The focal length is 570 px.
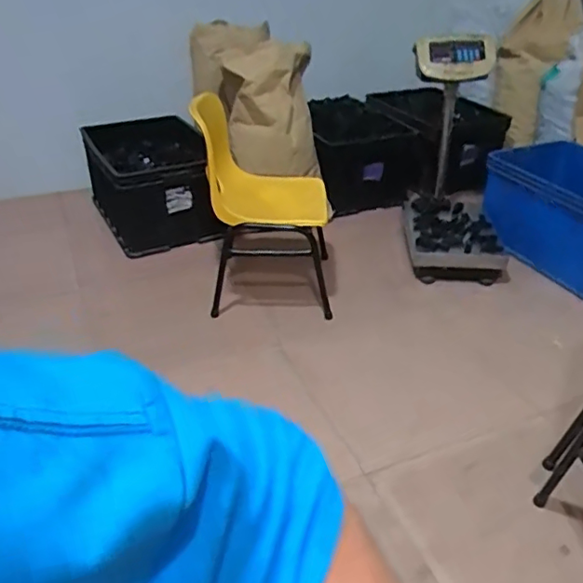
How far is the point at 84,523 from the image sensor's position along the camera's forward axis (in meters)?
0.157

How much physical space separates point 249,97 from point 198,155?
0.878 feet

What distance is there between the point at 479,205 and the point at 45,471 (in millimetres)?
2216

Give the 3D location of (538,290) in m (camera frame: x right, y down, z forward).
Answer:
(0.787, -0.004, 1.817)

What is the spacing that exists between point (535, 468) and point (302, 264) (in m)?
1.048

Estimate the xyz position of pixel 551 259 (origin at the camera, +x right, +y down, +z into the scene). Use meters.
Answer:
(0.855, -0.106, 1.875)

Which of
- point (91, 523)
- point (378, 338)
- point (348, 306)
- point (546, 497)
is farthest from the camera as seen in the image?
point (348, 306)

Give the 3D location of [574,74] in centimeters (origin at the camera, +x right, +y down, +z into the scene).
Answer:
(121.9, -93.8, 246.0)

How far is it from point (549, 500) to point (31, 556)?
4.088 feet

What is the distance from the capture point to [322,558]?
0.969 ft

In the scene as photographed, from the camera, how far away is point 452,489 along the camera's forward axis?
1.215 metres

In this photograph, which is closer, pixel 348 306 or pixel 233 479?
pixel 233 479

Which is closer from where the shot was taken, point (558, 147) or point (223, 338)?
point (223, 338)

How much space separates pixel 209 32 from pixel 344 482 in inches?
64.85

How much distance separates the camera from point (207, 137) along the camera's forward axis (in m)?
1.632

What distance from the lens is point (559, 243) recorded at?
1.882 metres

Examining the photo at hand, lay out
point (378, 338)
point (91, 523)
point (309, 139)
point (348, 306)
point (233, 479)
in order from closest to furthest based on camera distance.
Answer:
point (91, 523) → point (233, 479) → point (378, 338) → point (348, 306) → point (309, 139)

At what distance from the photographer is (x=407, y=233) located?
210.1cm

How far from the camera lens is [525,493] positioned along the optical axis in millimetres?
1203

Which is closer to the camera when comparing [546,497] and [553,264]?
[546,497]

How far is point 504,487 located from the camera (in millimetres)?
1212

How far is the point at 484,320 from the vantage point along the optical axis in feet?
5.671

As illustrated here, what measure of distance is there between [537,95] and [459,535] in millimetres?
2056
